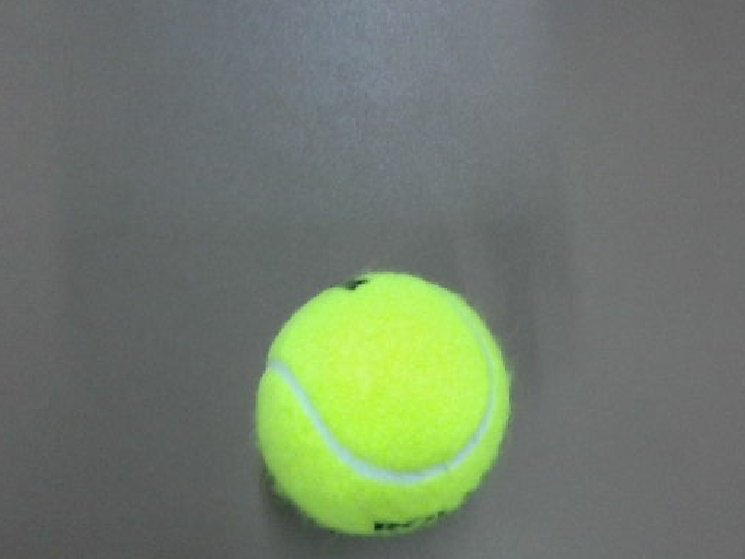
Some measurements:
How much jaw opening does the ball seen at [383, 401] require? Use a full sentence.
The ball seen at [383, 401] is approximately 2.5 inches in width.
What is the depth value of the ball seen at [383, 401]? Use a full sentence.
The picture puts the ball seen at [383, 401] at a depth of 6.0 inches.
